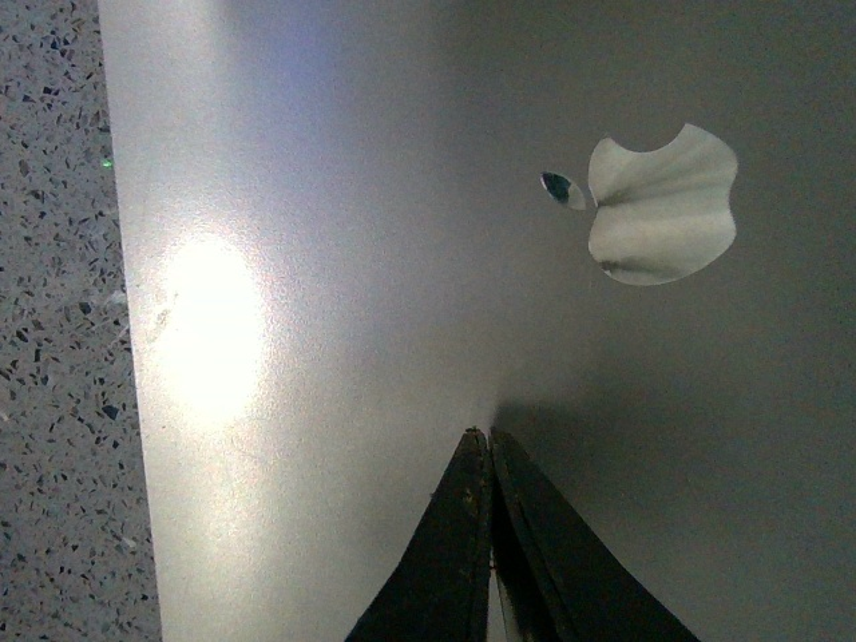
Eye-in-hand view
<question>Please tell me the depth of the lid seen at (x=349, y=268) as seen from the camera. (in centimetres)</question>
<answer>10.6 cm</answer>
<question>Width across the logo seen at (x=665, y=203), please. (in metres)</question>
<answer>0.027 m</answer>
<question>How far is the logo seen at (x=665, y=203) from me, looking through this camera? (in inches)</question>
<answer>4.1 in</answer>
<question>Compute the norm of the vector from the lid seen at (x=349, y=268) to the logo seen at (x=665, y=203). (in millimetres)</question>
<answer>64 mm</answer>
